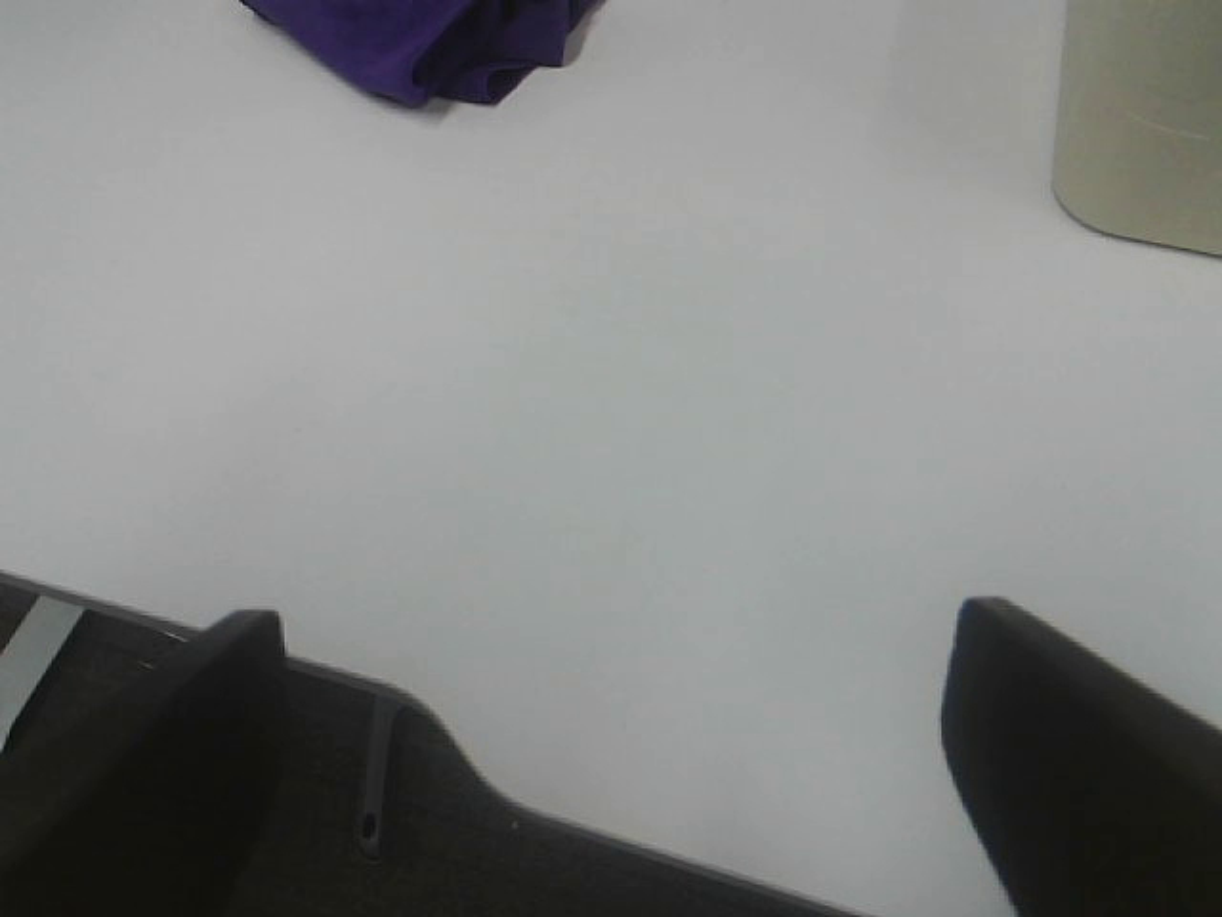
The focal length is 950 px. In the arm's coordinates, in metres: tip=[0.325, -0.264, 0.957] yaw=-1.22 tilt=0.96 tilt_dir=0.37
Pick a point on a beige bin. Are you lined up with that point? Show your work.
Beige bin: pixel (1142, 115)
Spot straight below the gripper: below the image
Gap right in the image ≈ 0.223 m
Gap up in the image ≈ 0.288 m
Image right, in the arm's axes = (cos(yaw), sin(yaw)) = (cos(-1.22), sin(-1.22)) = (0.344, -0.939)
Image up, in the arm's axes = (-sin(yaw), cos(yaw)) = (0.939, 0.344)
Move = gap right × image right + gap up × image up = 0.223 × (0.344, -0.939) + 0.288 × (0.939, 0.344) = (0.347, -0.110) m
Goal = tip + move = (0.325, -0.264) + (0.347, -0.110) = (0.672, -0.374) m
Length of the move = √(0.347² + (-0.110)²) = 0.364 m
Lined up (within 0.02 m)? 0.364 ≥ 0.02, so no
